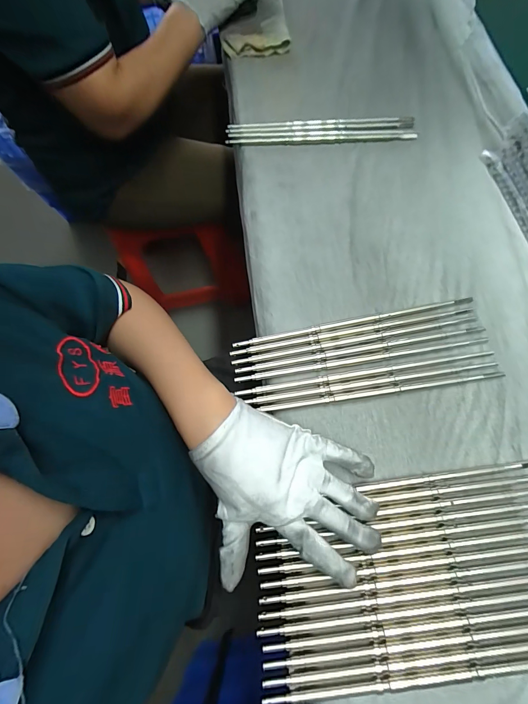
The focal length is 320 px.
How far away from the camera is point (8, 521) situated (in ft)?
0.550

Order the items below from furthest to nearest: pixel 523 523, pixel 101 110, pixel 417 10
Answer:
pixel 417 10 > pixel 101 110 > pixel 523 523

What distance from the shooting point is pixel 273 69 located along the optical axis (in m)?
0.504

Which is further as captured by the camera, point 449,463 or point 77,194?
point 77,194

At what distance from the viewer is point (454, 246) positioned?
38.8 centimetres

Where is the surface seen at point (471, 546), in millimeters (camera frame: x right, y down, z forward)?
(172, 160, 285)

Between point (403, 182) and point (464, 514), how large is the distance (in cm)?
38.4

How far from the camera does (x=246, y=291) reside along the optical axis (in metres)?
1.072

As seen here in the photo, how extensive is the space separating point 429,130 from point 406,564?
0.526 m

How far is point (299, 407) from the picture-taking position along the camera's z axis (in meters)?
0.322

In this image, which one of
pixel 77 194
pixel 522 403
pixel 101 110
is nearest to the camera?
pixel 522 403

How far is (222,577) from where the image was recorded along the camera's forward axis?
0.832 feet

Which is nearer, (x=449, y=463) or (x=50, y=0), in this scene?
(x=449, y=463)

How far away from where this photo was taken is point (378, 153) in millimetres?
433

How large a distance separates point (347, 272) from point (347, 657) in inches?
13.41

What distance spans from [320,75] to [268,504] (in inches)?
23.22

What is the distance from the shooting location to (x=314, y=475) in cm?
27.7

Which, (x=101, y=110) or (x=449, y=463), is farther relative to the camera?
(x=101, y=110)

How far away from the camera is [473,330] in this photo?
34.7 cm

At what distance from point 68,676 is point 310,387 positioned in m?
0.248

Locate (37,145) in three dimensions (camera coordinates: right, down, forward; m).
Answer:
(-0.433, -0.396, 0.575)

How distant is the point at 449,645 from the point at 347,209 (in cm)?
42.1

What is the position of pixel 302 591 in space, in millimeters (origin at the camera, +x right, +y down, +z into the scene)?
(30, 191, 274)
